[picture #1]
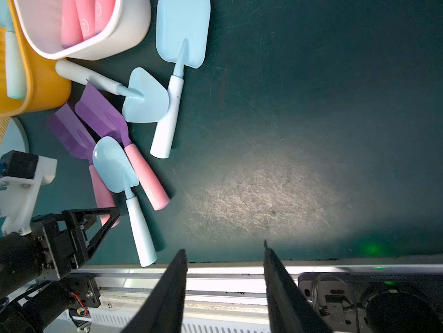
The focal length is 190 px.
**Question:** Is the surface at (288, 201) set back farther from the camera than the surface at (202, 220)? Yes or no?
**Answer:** No

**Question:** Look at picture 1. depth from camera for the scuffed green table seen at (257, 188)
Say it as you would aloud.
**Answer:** Twenty-five centimetres

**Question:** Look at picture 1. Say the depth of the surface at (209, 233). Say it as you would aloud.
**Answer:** Twenty-nine centimetres

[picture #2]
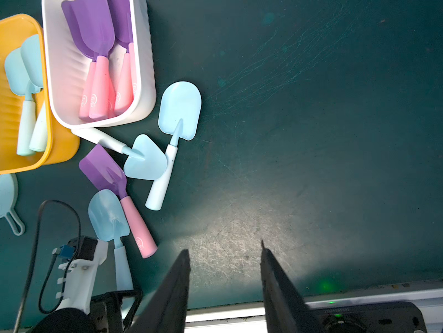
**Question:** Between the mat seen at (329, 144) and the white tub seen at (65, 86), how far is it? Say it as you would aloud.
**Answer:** Forty-four centimetres

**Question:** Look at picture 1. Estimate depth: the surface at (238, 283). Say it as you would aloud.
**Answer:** Twenty-nine centimetres

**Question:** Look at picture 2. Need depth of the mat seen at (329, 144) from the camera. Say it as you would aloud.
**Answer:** Twenty-eight centimetres

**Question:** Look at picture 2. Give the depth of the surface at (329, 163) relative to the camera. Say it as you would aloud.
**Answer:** Twenty-eight centimetres

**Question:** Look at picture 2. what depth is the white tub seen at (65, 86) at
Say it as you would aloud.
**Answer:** Thirty-one centimetres

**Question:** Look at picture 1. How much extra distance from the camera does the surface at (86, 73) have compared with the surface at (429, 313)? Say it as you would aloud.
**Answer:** Six centimetres

